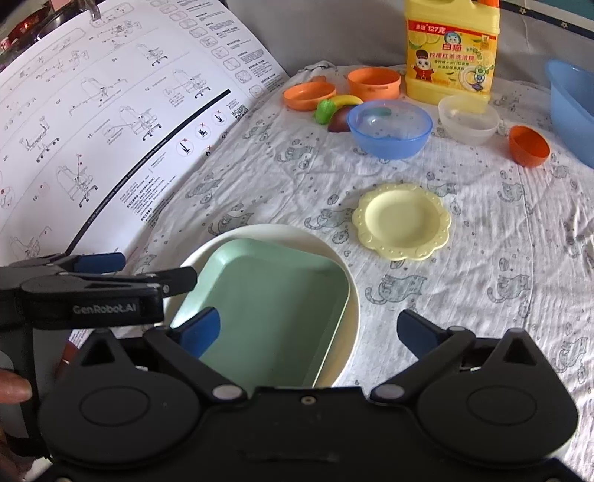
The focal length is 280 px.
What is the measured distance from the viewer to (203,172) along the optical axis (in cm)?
39.0

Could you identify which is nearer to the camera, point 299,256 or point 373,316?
point 373,316

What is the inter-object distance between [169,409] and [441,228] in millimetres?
261

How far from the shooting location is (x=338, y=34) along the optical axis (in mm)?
489

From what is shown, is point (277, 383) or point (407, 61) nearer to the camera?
point (277, 383)

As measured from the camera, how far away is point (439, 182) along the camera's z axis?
28.8 centimetres

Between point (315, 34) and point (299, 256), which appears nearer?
point (299, 256)

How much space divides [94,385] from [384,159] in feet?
1.088

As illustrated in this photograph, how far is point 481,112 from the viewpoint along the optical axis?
0.332 meters

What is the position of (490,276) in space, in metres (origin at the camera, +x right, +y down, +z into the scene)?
(0.170, 0.029, 0.215)

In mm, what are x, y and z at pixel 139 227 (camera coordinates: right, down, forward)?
(-260, -27, 369)

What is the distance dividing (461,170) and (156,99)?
19.92 inches

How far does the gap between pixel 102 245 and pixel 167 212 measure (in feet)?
0.403

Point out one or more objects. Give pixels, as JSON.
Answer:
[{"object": "yellow banana", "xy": [349, 100]}]

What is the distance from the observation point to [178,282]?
0.178m

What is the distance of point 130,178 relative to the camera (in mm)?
365

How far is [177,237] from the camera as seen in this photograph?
0.320 meters

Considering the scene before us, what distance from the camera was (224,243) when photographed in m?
0.277
